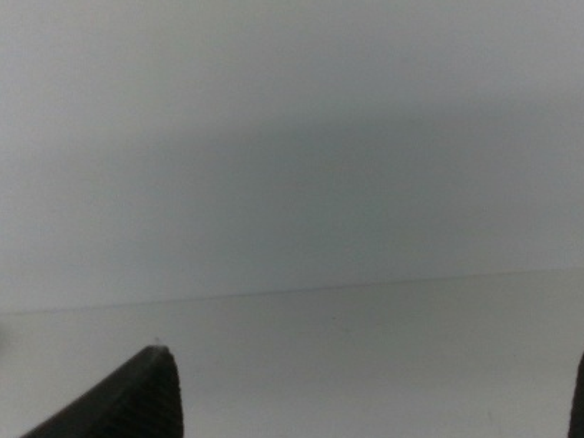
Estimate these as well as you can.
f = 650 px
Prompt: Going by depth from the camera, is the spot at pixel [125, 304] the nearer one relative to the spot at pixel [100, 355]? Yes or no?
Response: No

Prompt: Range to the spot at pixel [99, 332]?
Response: The spot at pixel [99, 332] is at a depth of 644 millimeters.

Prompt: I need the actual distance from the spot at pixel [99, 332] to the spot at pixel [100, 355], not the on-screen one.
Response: In the real scene, the spot at pixel [99, 332] and the spot at pixel [100, 355] are separated by 52 millimeters, point to point.

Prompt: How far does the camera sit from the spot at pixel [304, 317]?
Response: The spot at pixel [304, 317] sits 615 millimeters from the camera.

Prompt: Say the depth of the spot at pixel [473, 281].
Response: The spot at pixel [473, 281] has a depth from the camera of 639 millimeters.

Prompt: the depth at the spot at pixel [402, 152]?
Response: The depth of the spot at pixel [402, 152] is 610 millimeters.

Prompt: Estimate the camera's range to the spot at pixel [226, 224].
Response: The depth of the spot at pixel [226, 224] is 657 millimeters.

